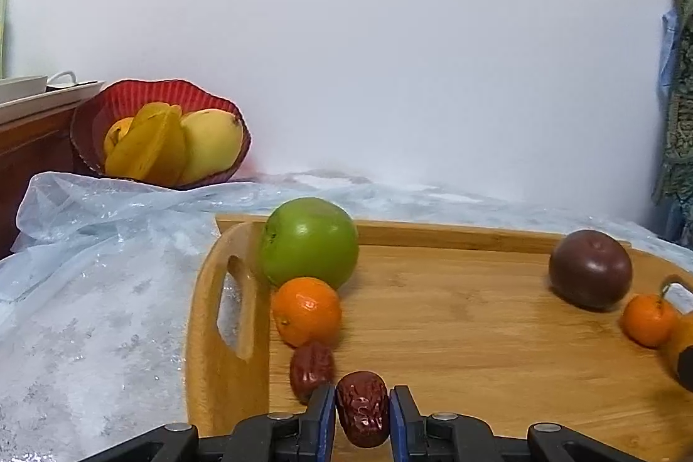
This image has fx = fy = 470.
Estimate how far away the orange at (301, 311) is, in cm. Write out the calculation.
Actual size ≈ 3.4 cm
Edges: (272, 312), (341, 311)
Size in pixels = √((341 - 272)² + (312 - 311)²) = 69 px
Distance from the camera = focal length · actual size / size in pixels = 470 · 3.4 / 69 = 23.2 cm
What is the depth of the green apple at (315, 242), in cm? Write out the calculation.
Actual size ≈ 5.6 cm
Edges: (261, 240), (358, 244)
Size in pixels = √((358 - 261)² + (244 - 240)²) = 97 px
Distance from the camera = focal length · actual size / size in pixels = 470 · 5.6 / 97 = 27.1 cm
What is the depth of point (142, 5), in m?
0.53
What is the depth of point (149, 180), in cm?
43.2
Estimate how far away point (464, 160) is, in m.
0.70
